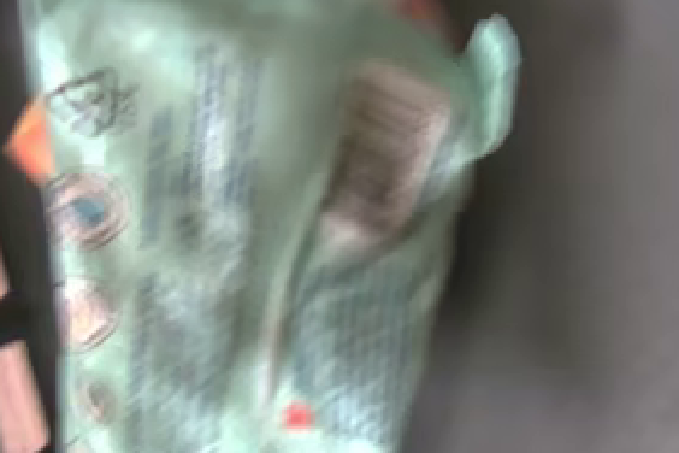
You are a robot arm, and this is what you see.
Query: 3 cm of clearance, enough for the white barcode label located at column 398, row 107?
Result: yes
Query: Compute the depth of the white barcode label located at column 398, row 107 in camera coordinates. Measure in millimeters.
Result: 120 mm
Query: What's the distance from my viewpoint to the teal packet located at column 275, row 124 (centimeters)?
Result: 12.1 cm
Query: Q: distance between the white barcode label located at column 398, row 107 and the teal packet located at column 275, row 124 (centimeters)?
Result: 1.9 cm
